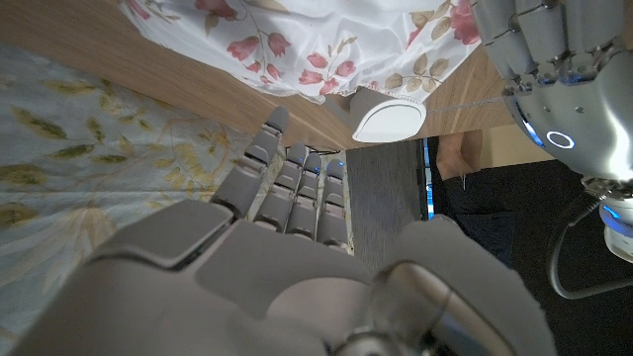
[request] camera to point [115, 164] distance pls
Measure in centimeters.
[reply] The camera is 32.8 cm from point [115, 164].
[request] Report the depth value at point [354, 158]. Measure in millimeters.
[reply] Roughly 2089 mm from the viewpoint.
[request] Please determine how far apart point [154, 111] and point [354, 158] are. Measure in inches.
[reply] Roughly 71.6 in.
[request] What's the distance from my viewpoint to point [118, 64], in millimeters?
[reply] Its depth is about 304 mm.
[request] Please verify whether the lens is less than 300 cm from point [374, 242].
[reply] yes
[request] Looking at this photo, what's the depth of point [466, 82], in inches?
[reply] That's 15.4 in.
